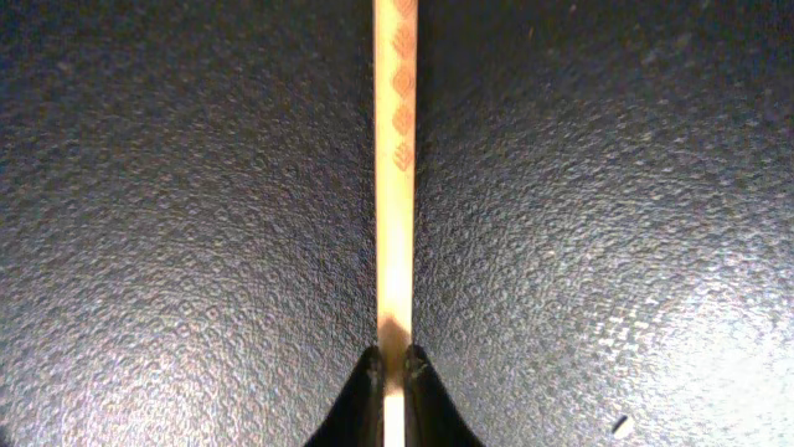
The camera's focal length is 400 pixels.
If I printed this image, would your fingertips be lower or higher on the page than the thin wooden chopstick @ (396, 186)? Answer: lower
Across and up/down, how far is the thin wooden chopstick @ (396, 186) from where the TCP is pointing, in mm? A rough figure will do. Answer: 1 millimetre to the right; 41 millimetres up
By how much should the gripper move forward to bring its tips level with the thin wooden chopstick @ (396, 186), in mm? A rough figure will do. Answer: 11 millimetres
